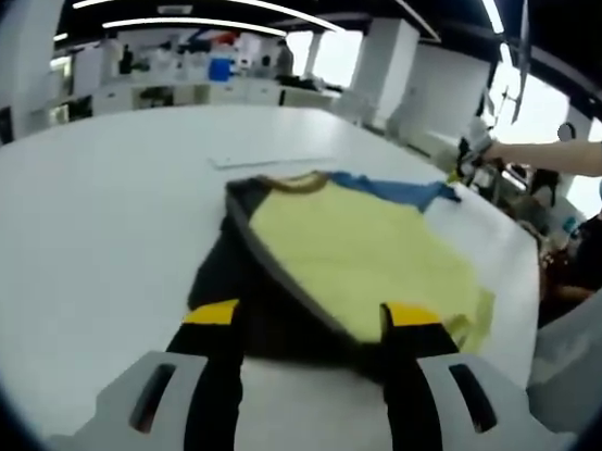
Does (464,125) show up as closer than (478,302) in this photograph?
No

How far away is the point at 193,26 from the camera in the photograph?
150.59 inches

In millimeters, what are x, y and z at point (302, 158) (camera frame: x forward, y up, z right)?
(497, 149, 3)

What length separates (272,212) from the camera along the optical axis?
0.309 m

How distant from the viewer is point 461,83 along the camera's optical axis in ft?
9.817

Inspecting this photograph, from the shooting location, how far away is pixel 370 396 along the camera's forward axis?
0.140 meters

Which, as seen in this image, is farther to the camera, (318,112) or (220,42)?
(220,42)

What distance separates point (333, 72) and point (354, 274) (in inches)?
226.46

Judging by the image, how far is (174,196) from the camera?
11.58 inches

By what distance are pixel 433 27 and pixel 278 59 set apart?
3247 mm

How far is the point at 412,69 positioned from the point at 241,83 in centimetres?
391.4

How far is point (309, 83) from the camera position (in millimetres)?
2447

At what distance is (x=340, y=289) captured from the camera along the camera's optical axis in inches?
8.57

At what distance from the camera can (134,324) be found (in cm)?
14.4

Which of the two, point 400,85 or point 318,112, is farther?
point 400,85

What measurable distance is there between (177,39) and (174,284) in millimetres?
6643

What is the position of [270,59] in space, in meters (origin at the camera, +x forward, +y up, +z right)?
(3.727, 3.305, -0.662)

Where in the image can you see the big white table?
(83,225)

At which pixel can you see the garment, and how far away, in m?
[343,257], 0.263 m
